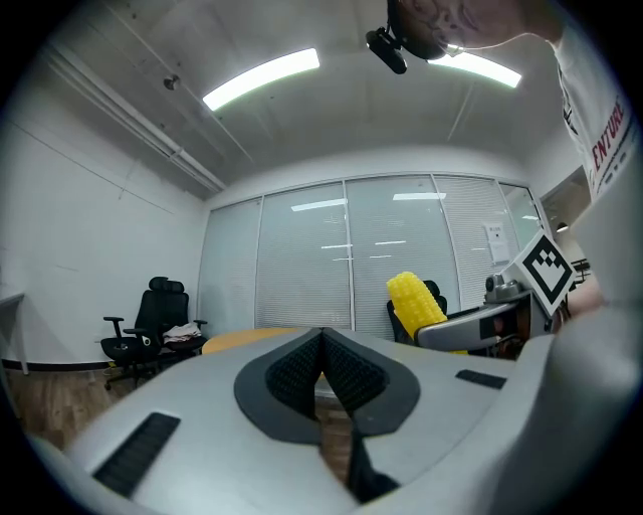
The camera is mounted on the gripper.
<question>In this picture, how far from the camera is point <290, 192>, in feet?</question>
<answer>5.9 feet from the camera.</answer>
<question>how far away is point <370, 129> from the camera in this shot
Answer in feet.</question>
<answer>Looks like 5.8 feet.</answer>
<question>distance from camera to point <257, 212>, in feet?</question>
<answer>Around 6.1 feet.</answer>
